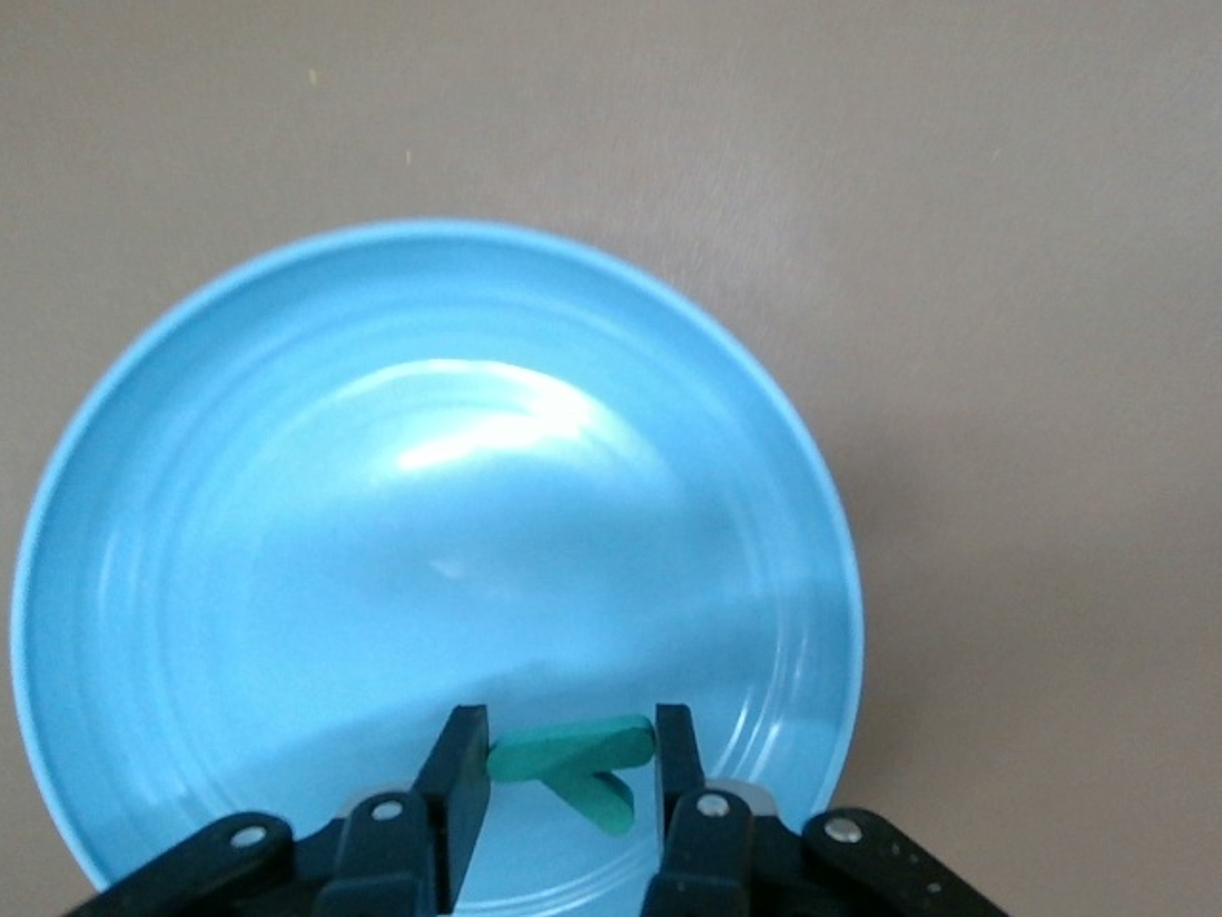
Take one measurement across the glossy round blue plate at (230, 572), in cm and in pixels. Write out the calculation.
Actual span ≈ 18.9 cm
Edges: (15, 576), (839, 505)
Apparent span = √((839 − 15)² + (576 − 505)²) = 827 px
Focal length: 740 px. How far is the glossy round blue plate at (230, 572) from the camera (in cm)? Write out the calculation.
Depth = focal length × actual span ÷ apparent span = 740 × 18.9 ÷ 827 = 16.9 cm
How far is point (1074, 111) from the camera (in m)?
0.20
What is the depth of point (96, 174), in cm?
18.6
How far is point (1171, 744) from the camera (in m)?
0.20
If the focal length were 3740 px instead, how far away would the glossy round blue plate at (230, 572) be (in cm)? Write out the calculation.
Depth = focal length × actual span ÷ apparent span = 3740 × 18.9 ÷ 827 = 85.5 cm
